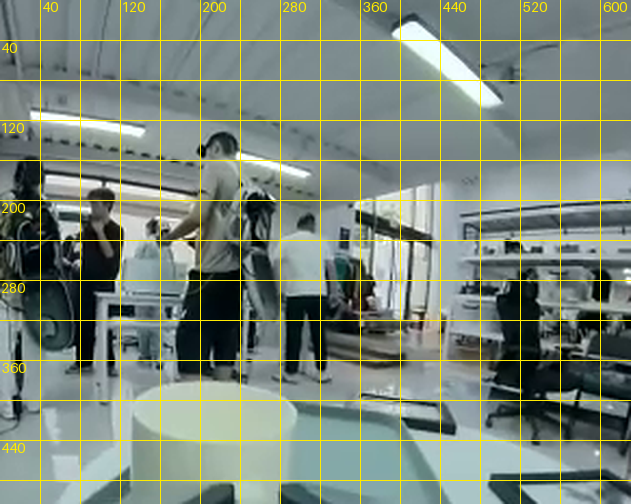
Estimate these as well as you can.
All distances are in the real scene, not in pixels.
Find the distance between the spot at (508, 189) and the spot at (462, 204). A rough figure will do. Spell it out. three feet
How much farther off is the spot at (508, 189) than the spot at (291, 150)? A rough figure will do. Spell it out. eight feet
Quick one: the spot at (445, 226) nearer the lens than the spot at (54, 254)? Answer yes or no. no
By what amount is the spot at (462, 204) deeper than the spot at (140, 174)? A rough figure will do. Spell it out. eight feet
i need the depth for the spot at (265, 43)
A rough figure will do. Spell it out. nine feet
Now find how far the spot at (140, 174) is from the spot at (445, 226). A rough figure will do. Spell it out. nineteen feet
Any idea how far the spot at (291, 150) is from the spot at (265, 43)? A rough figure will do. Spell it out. six feet
